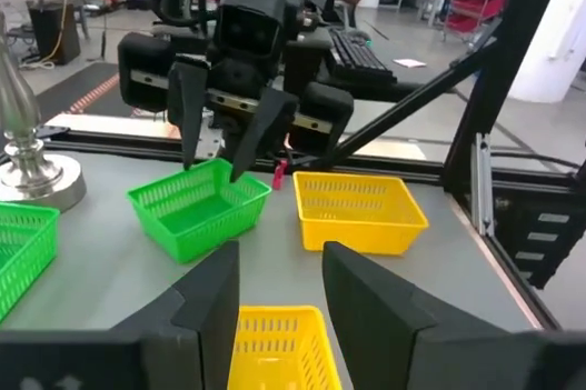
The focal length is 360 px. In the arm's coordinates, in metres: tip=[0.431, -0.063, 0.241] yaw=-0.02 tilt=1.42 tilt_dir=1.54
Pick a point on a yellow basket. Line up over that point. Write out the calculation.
Yellow basket: pixel (274, 345)
Going straight down, the gripper lands: below the image
Error right in the image ≈ 0.027 m
Error up in the image ≈ 0.126 m
Image right, in the arm's axes = (cos(yaw), sin(yaw)) = (cos(-0.02), sin(-0.02)) = (1.000, -0.020)
Image up, in the arm's axes = (-sin(yaw), cos(yaw)) = (0.020, 1.000)
Move = error right * image right + error up * image up = 0.027 * (1.000, -0.020) + 0.126 * (0.020, 1.000) = (0.030, 0.125) m
New position = tip + move = (0.431, -0.063) + (0.030, 0.125) = (0.461, 0.062) m
Length of the move = sqrt(0.030^2 + 0.125^2) = 0.129 m
Already lined up (within 0.02 m)? 0.129 >= 0.02, so no
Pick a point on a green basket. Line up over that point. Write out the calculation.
Green basket: pixel (197, 207)
Going straight down, the gripper lands: below the image
Error right in the image ≈ -0.070 m
Error up in the image ≈ 0.357 m
Image right, in the arm's axes = (cos(yaw), sin(yaw)) = (cos(-0.02), sin(-0.02)) = (1.000, -0.020)
Image up, in the arm's axes = (-sin(yaw), cos(yaw)) = (0.020, 1.000)
Move = error right * image right + error up * image up = -0.070 * (1.000, -0.020) + 0.357 * (0.020, 1.000) = (-0.063, 0.358) m
New position = tip + move = (0.431, -0.063) + (-0.063, 0.358) = (0.368, 0.295) m
Length of the move = sqrt((-0.063)^2 + 0.358^2) = 0.364 m
Already lined up (within 0.02 m)? 0.364 >= 0.02, so no
